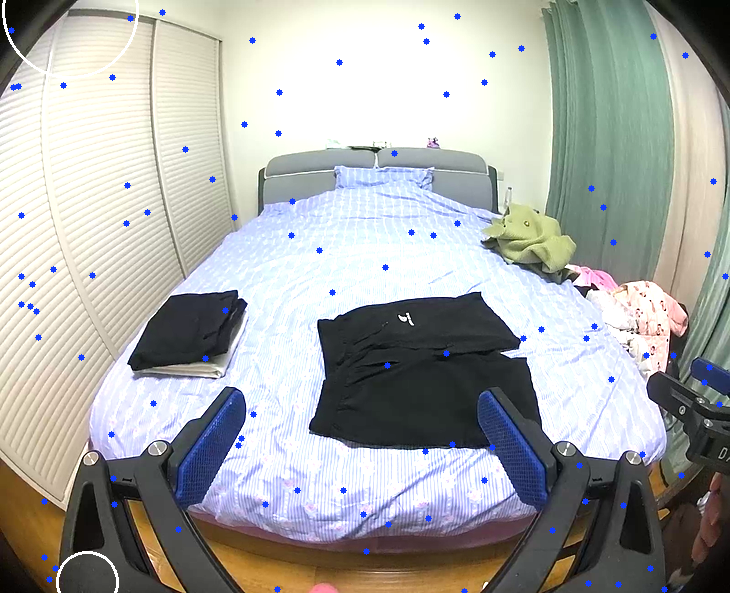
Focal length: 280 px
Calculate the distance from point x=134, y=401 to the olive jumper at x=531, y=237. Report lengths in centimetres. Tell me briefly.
It comes to 158.6 cm.

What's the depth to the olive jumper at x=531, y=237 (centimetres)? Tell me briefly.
Roughly 106.4 cm from the viewpoint.

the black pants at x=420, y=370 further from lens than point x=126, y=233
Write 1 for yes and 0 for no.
0

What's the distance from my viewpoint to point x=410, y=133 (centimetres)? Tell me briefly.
198.3 cm, roughly.

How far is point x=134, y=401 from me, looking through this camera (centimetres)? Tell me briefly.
The depth is 54.5 cm.

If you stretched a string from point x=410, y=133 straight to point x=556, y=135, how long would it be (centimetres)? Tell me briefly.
Around 130.3 cm.

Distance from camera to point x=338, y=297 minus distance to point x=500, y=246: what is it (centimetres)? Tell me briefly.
Just about -26.9 cm.

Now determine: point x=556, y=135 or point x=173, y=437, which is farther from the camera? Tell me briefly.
The farther one is point x=556, y=135.

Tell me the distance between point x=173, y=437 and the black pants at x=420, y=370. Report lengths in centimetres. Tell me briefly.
My estimate is 60.3 cm.

